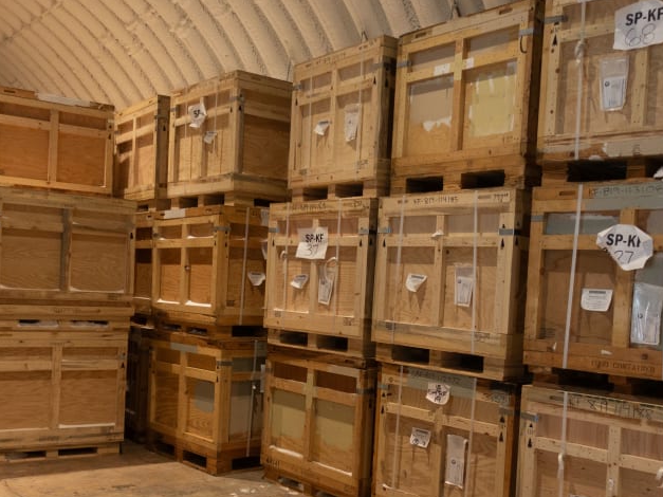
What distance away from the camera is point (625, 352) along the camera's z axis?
4.71m

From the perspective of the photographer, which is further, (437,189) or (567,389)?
(437,189)

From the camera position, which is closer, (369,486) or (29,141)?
(369,486)

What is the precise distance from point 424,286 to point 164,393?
386cm

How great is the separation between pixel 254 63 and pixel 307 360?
22.7 ft

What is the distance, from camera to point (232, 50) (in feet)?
42.8

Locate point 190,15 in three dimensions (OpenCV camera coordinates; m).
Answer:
(-2.35, -3.88, 13.32)

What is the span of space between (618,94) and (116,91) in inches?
523

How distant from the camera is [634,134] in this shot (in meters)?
4.85

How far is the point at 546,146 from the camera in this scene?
528 centimetres

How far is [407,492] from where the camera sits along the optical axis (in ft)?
19.6

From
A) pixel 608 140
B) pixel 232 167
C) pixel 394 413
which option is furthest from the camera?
pixel 232 167

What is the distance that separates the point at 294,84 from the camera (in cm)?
745

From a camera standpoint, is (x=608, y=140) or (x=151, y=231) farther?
(x=151, y=231)

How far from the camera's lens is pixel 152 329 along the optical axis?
884 centimetres

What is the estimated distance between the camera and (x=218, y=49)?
13283 millimetres

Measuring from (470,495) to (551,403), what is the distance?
1059mm

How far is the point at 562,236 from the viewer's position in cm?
507

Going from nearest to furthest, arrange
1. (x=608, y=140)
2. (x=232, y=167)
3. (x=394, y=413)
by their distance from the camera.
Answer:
(x=608, y=140), (x=394, y=413), (x=232, y=167)

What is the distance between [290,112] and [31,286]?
3174 mm

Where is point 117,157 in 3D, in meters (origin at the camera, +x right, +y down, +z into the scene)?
(-2.75, -1.17, 10.12)

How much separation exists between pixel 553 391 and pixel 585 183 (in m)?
1.36

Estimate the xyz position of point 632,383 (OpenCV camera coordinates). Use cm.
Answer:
(187, 84, 478)
